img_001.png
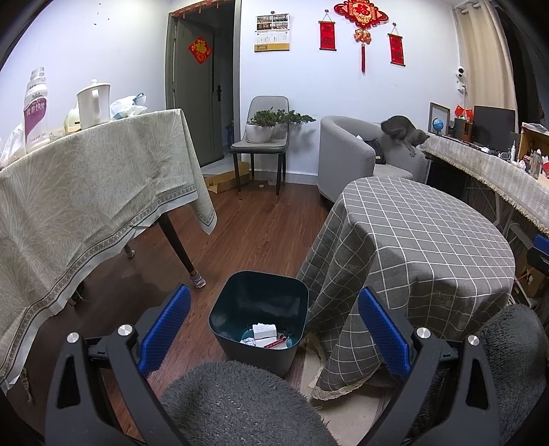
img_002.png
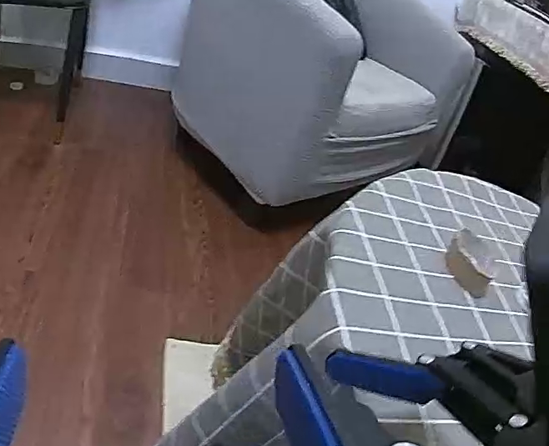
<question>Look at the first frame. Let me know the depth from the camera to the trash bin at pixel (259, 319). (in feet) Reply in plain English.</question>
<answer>It's about 2.3 feet away.</answer>
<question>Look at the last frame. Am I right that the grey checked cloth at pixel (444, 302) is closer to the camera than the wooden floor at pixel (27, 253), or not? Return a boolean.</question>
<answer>true</answer>
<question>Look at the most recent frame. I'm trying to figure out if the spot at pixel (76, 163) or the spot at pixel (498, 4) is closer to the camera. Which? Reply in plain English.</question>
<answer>The spot at pixel (76, 163) is the nearer one.</answer>
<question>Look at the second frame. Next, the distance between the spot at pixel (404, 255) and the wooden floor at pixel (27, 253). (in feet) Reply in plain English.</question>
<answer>About 2.7 feet, straight-line.</answer>
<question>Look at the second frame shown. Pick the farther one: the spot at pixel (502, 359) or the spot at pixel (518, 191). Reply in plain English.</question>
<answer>It's the spot at pixel (518, 191).</answer>
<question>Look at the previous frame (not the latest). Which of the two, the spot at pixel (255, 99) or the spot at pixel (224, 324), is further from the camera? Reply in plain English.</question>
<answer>The spot at pixel (255, 99) is further.</answer>
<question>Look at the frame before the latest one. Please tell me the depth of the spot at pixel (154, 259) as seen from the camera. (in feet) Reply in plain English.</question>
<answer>3.4 feet.</answer>
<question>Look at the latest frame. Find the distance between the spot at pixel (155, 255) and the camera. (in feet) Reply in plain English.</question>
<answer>It's about 3.5 feet away.</answer>
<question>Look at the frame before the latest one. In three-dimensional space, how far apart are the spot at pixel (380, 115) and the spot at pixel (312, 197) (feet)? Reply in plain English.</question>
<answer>Somewhere around 3.2 feet.</answer>
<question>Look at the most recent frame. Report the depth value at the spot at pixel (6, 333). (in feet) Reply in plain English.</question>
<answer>Looks like 2.6 feet.</answer>
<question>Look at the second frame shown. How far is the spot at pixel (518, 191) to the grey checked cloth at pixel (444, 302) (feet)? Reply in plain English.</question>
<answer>About 5.8 feet, straight-line.</answer>
